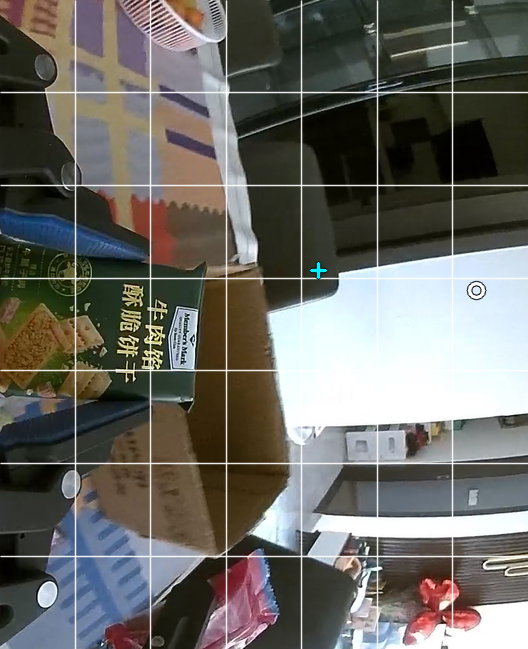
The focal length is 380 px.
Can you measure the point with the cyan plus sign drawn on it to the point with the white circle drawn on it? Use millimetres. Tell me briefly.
About 735 millimeters, straight-line.
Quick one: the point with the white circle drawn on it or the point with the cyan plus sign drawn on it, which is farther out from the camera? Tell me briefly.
The farther one is the point with the white circle drawn on it.
